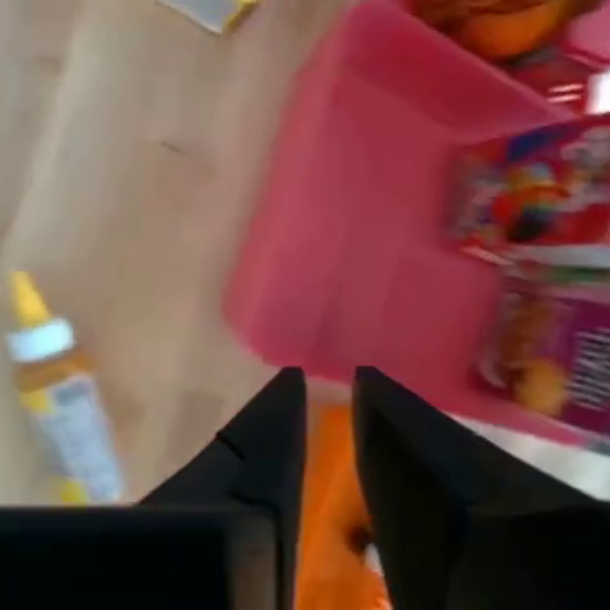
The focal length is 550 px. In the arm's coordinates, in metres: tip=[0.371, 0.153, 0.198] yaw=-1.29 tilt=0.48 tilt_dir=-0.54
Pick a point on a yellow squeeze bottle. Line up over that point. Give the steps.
Yellow squeeze bottle: at (61, 407)
Where the gripper would land: (170, 319)
Offset right in the image ≈ -0.055 m
Offset up in the image ≈ -0.037 m
Image right, in the arm's axes = (cos(yaw), sin(yaw)) = (cos(-1.29), sin(-1.29)) = (0.277, -0.961)
Image up, in the arm's axes = (-sin(yaw), cos(yaw)) = (0.961, 0.277)
Move = offset right * image right + offset up * image up = -0.055 * (0.277, -0.961) + (-0.037) * (0.961, 0.277) = (-0.051, 0.043) m
Goal = tip + move = (0.371, 0.153) + (-0.051, 0.043) = (0.320, 0.196) m
Length of the move = sqrt((-0.051)^2 + 0.043^2) = 0.067 m
Lined up before the move (within 0.02 m)? 0.067 >= 0.02, so no
